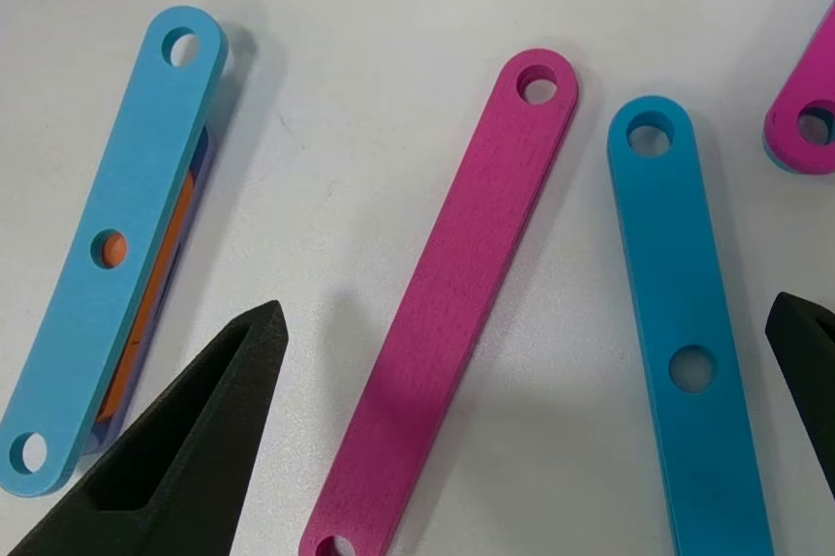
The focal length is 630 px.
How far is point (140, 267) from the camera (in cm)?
14.4
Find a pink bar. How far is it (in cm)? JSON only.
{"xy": [518, 135], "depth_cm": 13.7}
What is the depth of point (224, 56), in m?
0.147
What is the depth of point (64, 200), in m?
0.161
